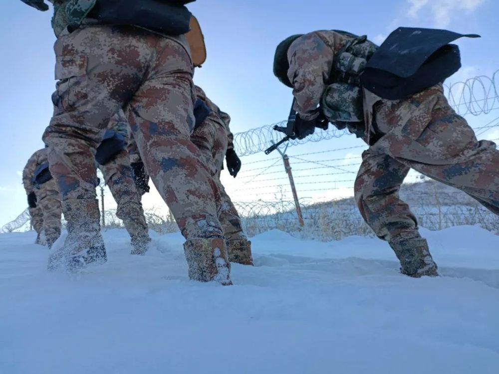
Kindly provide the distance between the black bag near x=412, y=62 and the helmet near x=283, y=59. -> 63.0 centimetres
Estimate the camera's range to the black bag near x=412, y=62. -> 133.2 centimetres
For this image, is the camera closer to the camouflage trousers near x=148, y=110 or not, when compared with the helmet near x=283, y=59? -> yes
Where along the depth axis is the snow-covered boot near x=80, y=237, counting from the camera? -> 135.8 centimetres
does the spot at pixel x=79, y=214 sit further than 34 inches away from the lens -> yes
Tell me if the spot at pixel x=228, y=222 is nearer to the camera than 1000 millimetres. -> no
